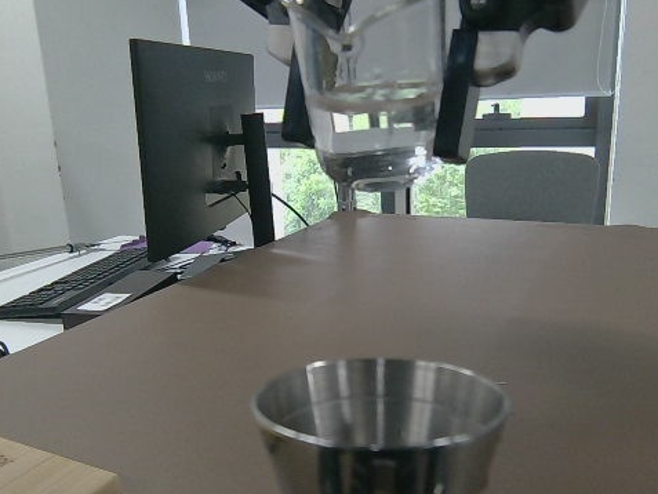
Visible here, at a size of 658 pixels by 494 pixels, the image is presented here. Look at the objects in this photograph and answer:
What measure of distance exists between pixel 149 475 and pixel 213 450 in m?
0.052

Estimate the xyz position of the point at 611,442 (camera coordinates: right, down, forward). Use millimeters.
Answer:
(217, 150, 486)

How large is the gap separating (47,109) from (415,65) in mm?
2340

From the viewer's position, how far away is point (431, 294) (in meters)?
0.853

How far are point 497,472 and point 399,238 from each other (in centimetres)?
75.7

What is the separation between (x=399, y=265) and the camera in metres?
0.997

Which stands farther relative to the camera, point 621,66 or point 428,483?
point 621,66

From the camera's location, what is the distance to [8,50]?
227.4cm

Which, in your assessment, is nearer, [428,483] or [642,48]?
[428,483]

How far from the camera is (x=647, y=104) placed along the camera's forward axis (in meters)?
2.241

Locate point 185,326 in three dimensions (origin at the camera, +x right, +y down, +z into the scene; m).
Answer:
(-0.174, 0.096, 0.775)

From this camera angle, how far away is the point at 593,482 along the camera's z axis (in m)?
0.436

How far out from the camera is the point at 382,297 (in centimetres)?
84.9

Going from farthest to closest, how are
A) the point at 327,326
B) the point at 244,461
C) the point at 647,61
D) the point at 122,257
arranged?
the point at 647,61 > the point at 122,257 > the point at 327,326 > the point at 244,461

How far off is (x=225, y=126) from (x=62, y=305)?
1.432 ft

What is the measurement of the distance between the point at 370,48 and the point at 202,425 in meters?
0.413

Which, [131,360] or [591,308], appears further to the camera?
[591,308]

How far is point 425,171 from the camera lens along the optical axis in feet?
0.717

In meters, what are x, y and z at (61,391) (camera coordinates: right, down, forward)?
(-0.258, 0.139, 0.612)

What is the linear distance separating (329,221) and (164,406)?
32.29 inches

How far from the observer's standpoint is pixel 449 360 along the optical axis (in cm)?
64.3

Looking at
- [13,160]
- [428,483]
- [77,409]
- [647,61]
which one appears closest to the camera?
[428,483]

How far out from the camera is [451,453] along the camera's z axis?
0.223 metres
